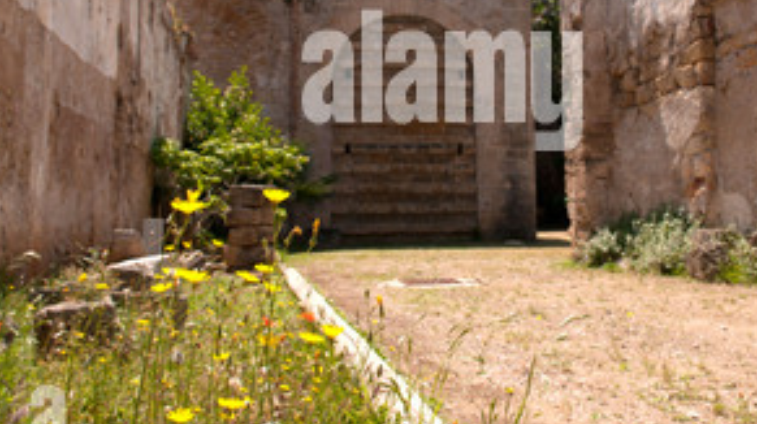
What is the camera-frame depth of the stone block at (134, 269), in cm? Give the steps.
Opposite edges: (107, 271), (170, 257)
Actual span across the line of sight ≈ 32.1 cm
Apparent span = √((170 − 107)² + (271 − 257)²) = 65 px
Focal length ≈ 870 px
Depth = focal length × actual span / apparent span = 870 × 32.1 / 65 = 429.6 cm
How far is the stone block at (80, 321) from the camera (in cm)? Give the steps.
Opposite edges: (34, 329), (117, 319)
Actual span across the line of sight ≈ 28.8 cm
Apparent span = √((117 − 34)² + (329 − 319)²) = 84 px
Depth = focal length × actual span / apparent span = 870 × 28.8 / 84 = 298.3 cm
